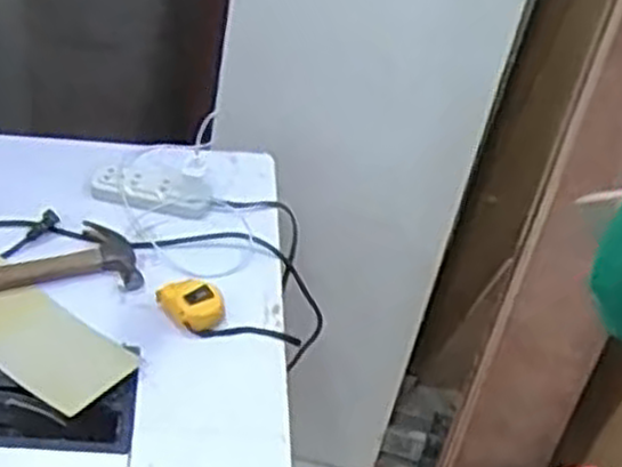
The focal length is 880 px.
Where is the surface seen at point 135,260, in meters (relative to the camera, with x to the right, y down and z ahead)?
(-0.217, 0.033, 1.078)

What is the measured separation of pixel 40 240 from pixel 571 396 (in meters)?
0.962

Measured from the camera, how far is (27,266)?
1024 mm

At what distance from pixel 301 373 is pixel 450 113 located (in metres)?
0.576

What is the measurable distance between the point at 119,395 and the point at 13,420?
11.3 centimetres

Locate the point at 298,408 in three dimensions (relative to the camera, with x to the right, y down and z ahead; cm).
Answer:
(-2.5, 35.8, 180.2)

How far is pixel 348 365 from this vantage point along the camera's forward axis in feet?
5.787

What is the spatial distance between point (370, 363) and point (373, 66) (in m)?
0.575

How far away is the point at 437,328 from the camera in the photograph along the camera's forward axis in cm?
191.1

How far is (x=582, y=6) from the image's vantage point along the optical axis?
4.880ft

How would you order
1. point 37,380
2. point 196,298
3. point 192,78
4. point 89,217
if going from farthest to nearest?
1. point 192,78
2. point 89,217
3. point 196,298
4. point 37,380

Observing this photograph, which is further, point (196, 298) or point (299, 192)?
point (299, 192)

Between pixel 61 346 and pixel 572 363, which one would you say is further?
pixel 572 363

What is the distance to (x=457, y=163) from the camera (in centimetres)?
160.5

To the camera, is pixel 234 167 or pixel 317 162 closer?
pixel 234 167

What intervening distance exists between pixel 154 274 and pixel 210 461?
0.277 m

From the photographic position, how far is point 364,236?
5.486 feet

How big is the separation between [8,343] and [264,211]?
396 mm

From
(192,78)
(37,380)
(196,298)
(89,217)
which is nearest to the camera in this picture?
(37,380)

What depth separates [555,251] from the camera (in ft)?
4.741

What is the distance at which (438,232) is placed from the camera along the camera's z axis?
1.647 m

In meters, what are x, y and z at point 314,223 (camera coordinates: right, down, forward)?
(0.004, -0.018, 1.668)

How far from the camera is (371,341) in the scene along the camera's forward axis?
5.712ft
